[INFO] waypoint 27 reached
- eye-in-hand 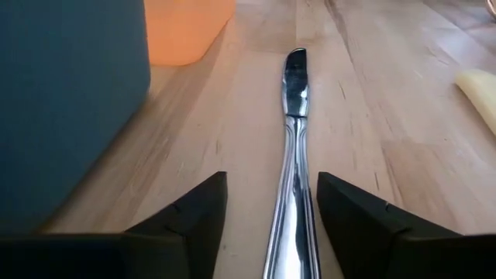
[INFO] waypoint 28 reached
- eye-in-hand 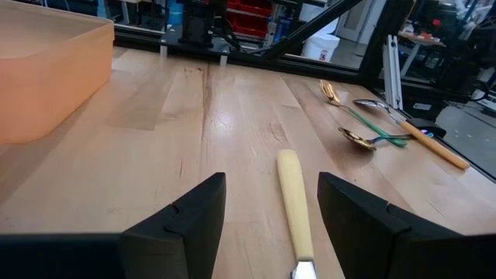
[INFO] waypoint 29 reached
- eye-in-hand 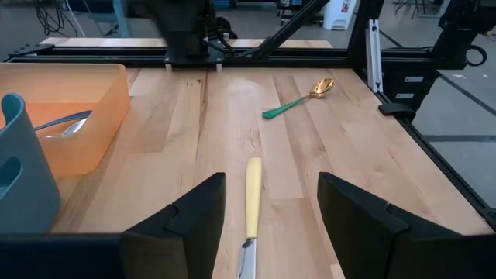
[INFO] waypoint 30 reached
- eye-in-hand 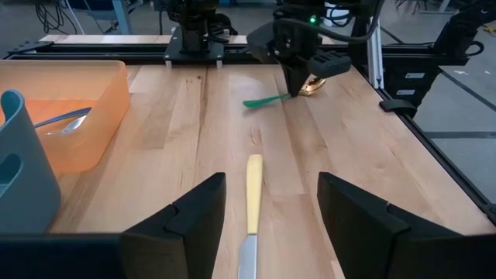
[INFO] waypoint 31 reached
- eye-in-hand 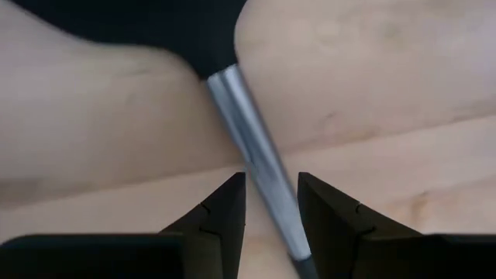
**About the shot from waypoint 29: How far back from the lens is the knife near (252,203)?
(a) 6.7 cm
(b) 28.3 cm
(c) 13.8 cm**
b

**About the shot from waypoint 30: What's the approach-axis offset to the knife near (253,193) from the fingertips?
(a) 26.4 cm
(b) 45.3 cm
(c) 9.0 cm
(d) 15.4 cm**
d

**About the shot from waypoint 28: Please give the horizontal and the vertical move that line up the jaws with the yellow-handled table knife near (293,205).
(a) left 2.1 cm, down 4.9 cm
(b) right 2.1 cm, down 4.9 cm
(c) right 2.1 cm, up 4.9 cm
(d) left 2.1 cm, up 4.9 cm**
b

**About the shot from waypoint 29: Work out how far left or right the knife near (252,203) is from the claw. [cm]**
Left 0.8 cm

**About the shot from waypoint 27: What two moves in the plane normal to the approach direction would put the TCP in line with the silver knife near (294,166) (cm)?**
Right 1.0 cm, up 0.6 cm

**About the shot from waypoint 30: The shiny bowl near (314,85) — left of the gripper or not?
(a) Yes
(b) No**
b

